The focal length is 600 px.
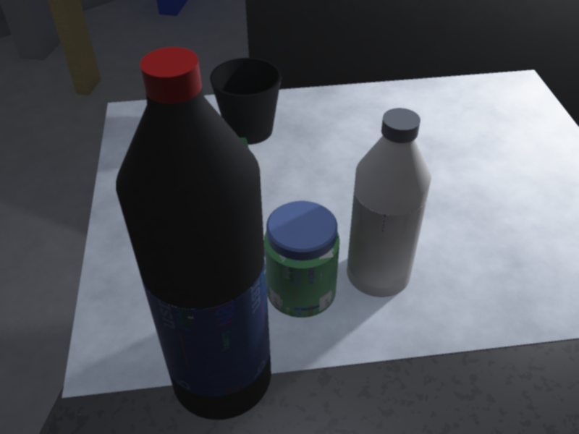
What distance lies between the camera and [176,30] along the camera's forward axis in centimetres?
266.4

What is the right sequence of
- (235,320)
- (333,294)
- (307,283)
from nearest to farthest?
(235,320)
(307,283)
(333,294)

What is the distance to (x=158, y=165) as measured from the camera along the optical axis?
0.327m

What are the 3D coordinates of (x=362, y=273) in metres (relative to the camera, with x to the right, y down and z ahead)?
(0.071, 0.055, 0.575)

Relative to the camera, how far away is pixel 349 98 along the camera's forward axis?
835 millimetres

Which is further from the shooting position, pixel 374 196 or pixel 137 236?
pixel 374 196

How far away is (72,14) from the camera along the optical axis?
210.7 cm

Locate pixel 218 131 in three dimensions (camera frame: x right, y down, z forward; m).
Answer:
(-0.040, -0.048, 0.335)

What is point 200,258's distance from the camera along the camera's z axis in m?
0.357

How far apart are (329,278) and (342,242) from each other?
106 millimetres

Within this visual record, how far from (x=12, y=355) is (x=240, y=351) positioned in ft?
4.142

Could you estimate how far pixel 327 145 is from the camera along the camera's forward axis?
76.1 centimetres

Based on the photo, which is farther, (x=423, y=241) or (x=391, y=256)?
(x=423, y=241)

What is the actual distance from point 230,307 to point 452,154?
0.445 metres

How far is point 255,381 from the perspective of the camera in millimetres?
484

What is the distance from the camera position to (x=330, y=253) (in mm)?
523

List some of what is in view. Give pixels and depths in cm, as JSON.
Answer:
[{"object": "jar", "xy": [301, 258], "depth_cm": 51.0}, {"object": "bottle", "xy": [388, 207], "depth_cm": 50.4}, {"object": "cup", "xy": [247, 108], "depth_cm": 71.2}]

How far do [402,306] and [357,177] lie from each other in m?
0.147
